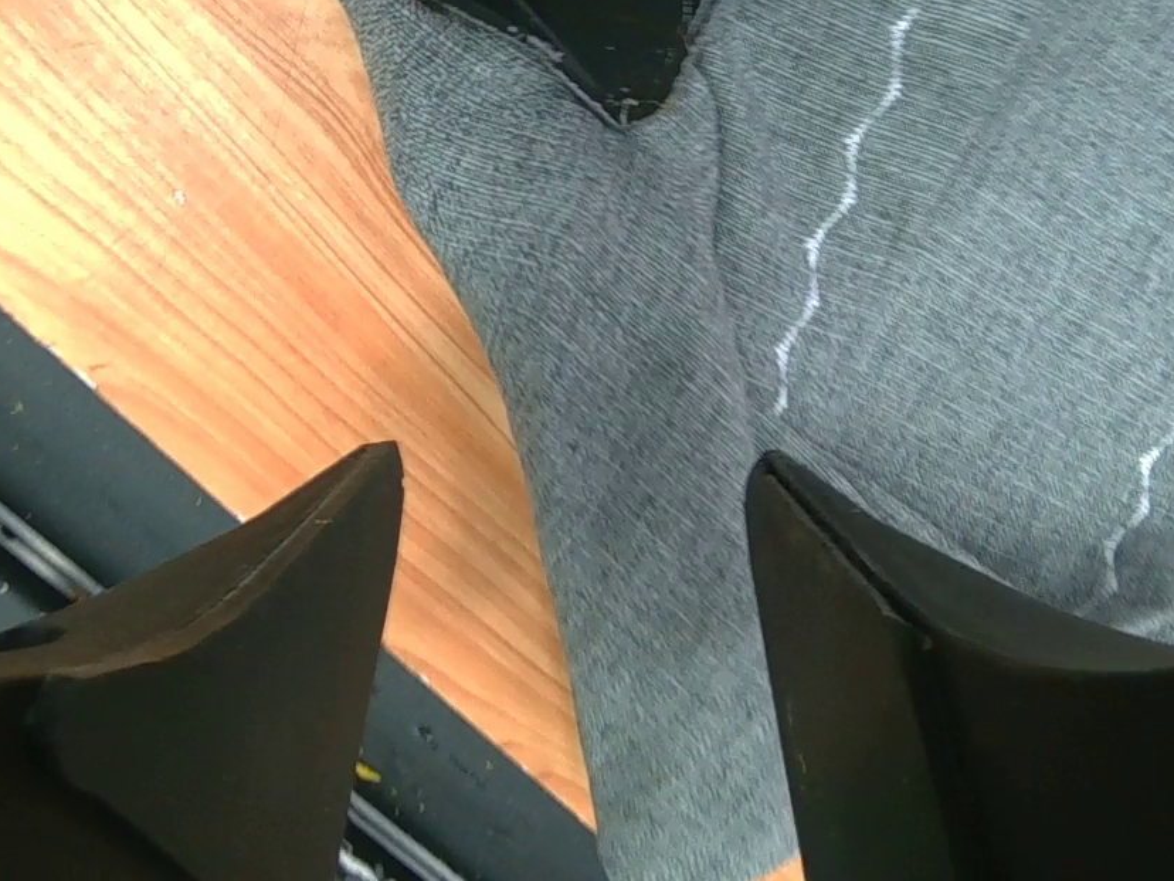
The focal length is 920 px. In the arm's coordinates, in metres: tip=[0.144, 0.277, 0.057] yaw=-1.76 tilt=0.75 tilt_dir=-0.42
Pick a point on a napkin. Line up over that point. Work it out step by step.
Napkin: at (998, 287)
Spot straight below the gripper: (549, 443)
Offset right in the image ≈ 0.109 m
Offset up in the image ≈ 0.025 m
Image right, in the arm's axes = (cos(yaw), sin(yaw)) = (cos(-1.76), sin(-1.76)) = (-0.188, -0.982)
Image up, in the arm's axes = (-sin(yaw), cos(yaw)) = (0.982, -0.188)
Move = offset right * image right + offset up * image up = 0.109 * (-0.188, -0.982) + 0.025 * (0.982, -0.188) = (0.004, -0.112) m
Target = tip + move = (0.144, 0.277) + (0.004, -0.112) = (0.148, 0.165) m
Length of the move = sqrt(0.004^2 + (-0.112)^2) = 0.112 m
Already lined up (within 0.02 m)? 0.112 >= 0.02, so no
